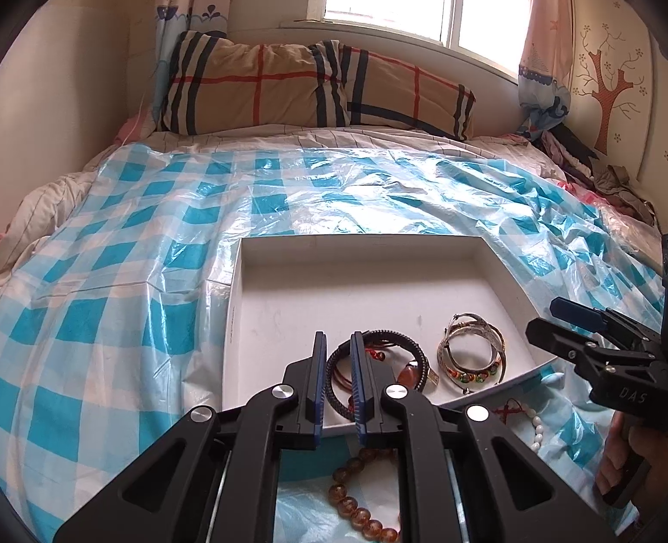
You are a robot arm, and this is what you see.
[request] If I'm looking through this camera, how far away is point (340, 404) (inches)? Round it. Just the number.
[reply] 7
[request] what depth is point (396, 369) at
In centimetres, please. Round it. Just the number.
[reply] 20
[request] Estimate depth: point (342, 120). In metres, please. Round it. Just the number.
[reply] 0.79
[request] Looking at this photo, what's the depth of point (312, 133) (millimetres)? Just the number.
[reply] 702
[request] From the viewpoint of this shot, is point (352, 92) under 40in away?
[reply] yes
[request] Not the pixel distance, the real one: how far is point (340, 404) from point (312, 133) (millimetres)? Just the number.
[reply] 732
